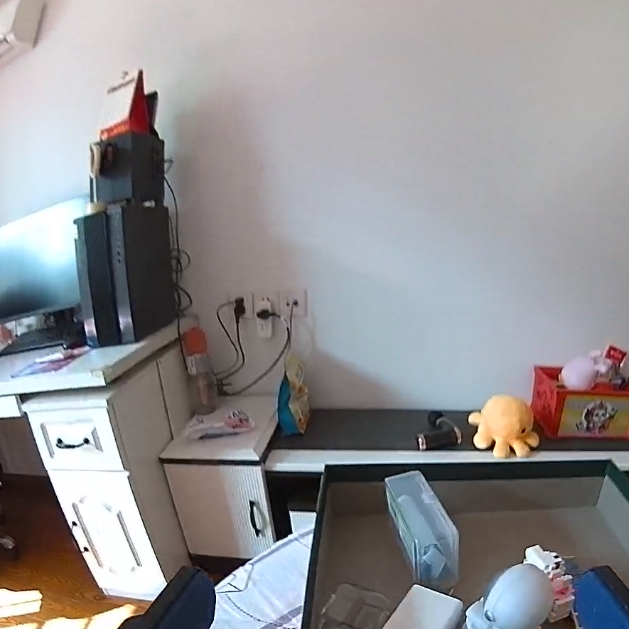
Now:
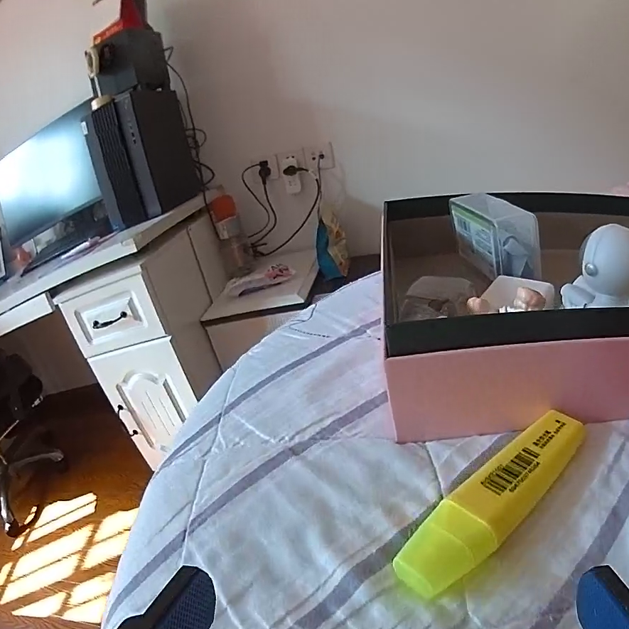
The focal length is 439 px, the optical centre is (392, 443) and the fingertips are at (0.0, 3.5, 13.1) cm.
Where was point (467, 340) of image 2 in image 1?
out of view
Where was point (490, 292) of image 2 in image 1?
[399, 614]
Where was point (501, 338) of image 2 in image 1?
out of view
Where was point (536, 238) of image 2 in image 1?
[456, 543]
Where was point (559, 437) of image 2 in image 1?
out of view
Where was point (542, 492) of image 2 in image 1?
out of view
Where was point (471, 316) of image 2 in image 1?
out of view
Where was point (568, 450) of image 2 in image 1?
out of view
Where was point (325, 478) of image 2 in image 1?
out of view
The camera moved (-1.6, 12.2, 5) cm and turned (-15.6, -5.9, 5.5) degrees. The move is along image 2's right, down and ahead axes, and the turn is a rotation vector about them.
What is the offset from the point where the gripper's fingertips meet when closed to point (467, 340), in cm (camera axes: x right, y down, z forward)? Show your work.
Same point in image 1: out of view, so can't triangulate
Estimated depth ≈ 16.7 cm
Right of the camera ≈ 2.9 cm
Down from the camera ≈ -4.1 cm
Offset = (right, down, depth) - fingertips = (2.9, -4.1, 16.7) - (0.0, 3.5, 13.1) = (2.9, -7.6, 3.6) cm
Between the fingers? no
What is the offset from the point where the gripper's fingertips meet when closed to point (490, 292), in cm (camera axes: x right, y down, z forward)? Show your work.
Same point in image 1: (399, 614)
Lens distortion: too large to triangulate
Estimated depth ≈ 24.8 cm
Right of the camera ≈ 5.9 cm
Down from the camera ≈ -9.1 cm
Offset = (right, down, depth) - fingertips = (5.9, -9.1, 24.8) - (0.0, 3.5, 13.1) = (5.9, -12.6, 11.7) cm
Between the fingers? no
